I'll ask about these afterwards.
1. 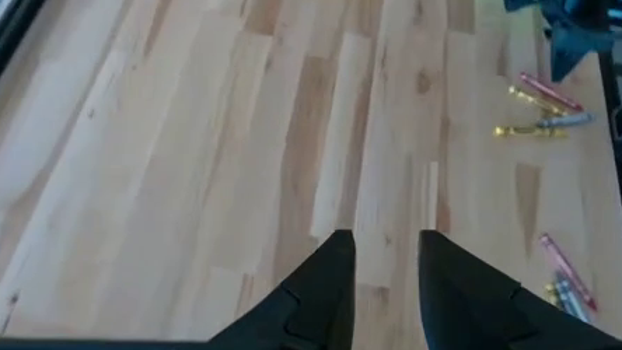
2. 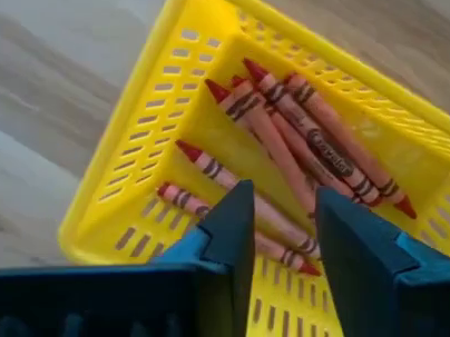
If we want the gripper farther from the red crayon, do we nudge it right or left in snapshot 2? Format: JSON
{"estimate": "left"}
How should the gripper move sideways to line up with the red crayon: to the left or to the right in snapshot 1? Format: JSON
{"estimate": "right"}
